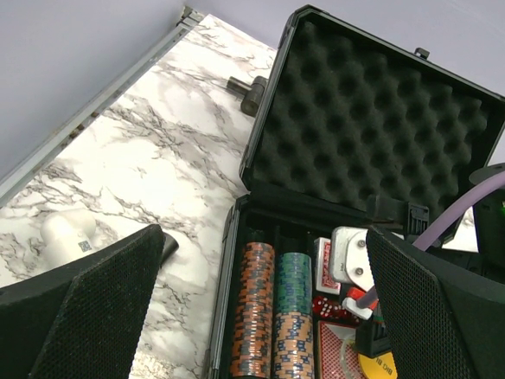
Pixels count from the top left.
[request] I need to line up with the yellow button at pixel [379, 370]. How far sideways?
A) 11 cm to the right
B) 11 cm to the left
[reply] A
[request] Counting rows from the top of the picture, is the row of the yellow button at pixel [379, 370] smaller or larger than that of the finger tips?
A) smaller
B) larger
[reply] B
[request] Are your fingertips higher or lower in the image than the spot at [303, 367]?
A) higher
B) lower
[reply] A
